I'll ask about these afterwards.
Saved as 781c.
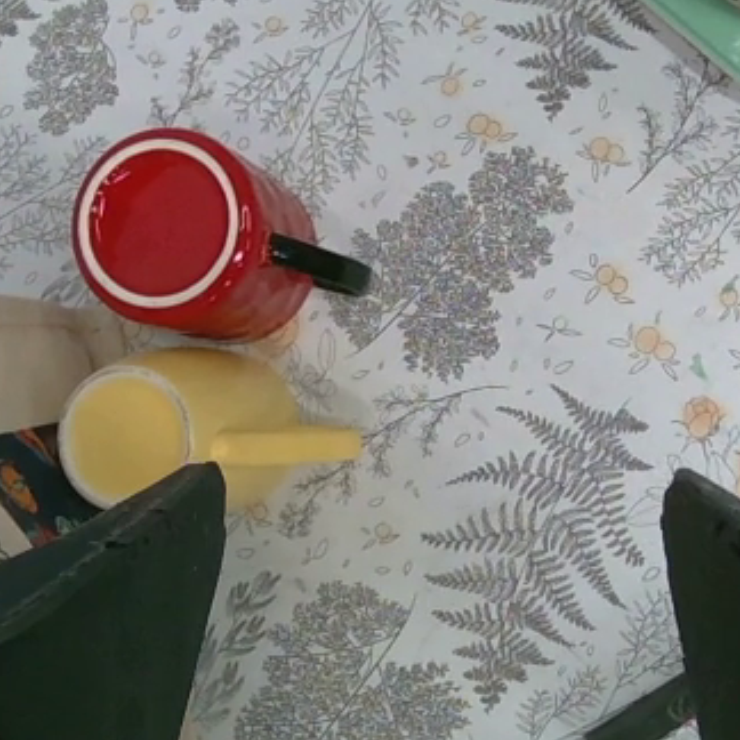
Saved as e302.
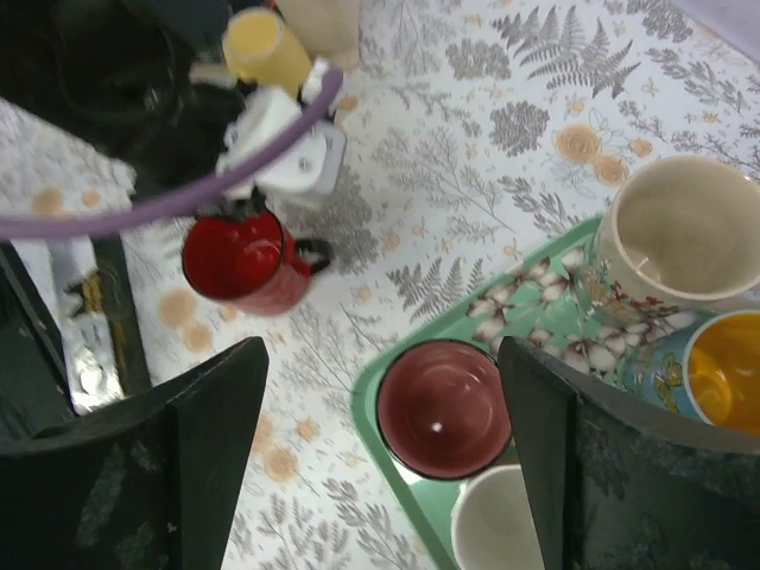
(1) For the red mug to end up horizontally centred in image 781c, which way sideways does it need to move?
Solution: right
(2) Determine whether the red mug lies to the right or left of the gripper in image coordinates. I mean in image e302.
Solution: left
